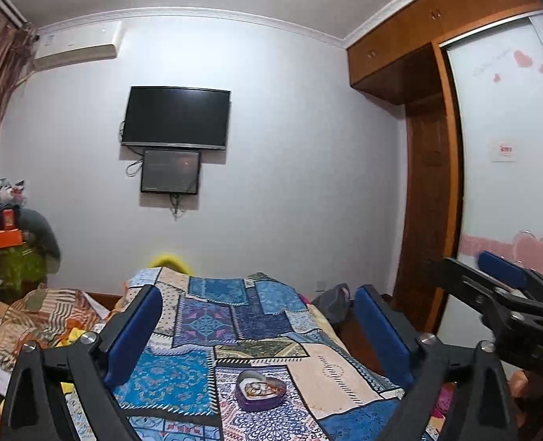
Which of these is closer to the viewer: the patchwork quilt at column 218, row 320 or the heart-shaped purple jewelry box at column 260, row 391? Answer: The heart-shaped purple jewelry box, it seems.
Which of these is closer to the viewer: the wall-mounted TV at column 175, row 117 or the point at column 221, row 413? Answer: The point at column 221, row 413, it seems.
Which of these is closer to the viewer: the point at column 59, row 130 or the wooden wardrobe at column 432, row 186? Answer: The point at column 59, row 130, it seems.
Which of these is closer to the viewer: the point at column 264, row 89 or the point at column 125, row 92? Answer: The point at column 125, row 92, it seems.
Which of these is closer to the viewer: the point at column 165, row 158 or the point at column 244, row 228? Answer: The point at column 165, row 158, it seems.
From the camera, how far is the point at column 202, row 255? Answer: It's 166 cm away.
